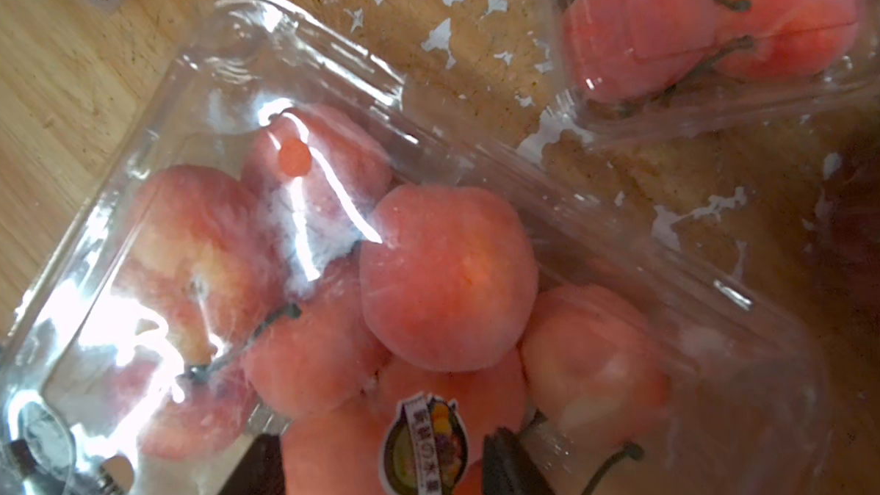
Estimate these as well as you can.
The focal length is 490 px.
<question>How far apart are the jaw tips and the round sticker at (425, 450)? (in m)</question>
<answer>~0.017 metres</answer>
